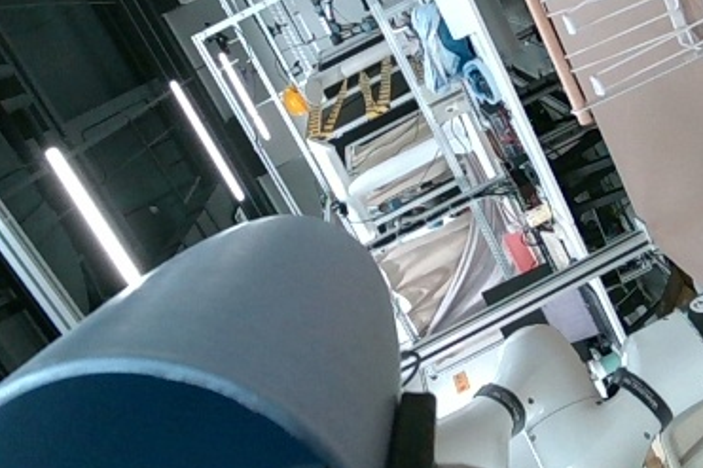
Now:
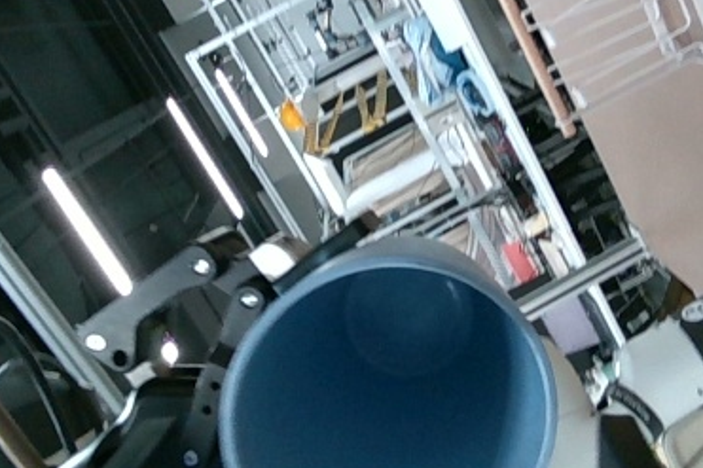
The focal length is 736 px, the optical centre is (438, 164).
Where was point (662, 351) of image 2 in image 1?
[669, 342]
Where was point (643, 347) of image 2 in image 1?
[650, 338]
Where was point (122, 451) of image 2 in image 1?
on the gripper
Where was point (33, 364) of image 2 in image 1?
moved
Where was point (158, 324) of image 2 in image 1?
moved
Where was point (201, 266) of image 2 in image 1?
moved
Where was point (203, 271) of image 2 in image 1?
moved
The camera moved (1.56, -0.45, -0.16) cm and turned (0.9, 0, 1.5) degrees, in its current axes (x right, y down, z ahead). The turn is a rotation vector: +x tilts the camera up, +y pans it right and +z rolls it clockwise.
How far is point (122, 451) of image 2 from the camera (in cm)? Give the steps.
In image 1: it moves with the camera, so can't triangulate
Depth by eye ~ 13.3 cm
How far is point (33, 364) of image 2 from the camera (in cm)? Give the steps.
In image 1: it moved, so can't triangulate
Depth by eye ~ 25.5 cm
